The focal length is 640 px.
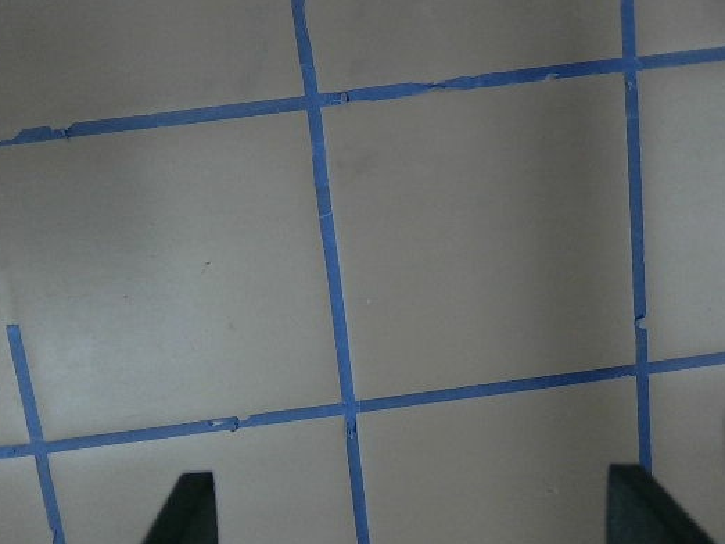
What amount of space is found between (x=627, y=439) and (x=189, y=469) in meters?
0.359

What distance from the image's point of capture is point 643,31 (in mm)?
469

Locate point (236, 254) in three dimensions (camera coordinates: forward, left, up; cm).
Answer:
(48.7, 9.6, 1.3)

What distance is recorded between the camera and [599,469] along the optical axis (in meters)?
0.540

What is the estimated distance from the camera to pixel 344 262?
0.493 m

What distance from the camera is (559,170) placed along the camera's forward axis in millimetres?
487

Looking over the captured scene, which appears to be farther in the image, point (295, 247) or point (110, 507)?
point (110, 507)

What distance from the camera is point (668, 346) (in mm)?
520

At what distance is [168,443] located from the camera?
20.25 inches

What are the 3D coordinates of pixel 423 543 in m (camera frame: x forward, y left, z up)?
(0.545, -0.051, -0.226)

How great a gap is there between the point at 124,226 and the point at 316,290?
15.2 cm

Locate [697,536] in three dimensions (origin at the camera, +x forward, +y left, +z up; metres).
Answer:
(0.115, -0.060, -0.047)

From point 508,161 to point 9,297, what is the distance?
0.391 metres

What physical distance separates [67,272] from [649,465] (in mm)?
493

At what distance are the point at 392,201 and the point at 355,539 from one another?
281mm

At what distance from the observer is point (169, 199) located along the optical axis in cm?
47.6

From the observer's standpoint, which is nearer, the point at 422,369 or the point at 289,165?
the point at 289,165

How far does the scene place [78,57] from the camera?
1.483 feet

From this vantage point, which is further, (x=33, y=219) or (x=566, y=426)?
(x=566, y=426)

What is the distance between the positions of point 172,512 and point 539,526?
489mm

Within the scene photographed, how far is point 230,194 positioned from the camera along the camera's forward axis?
0.478m
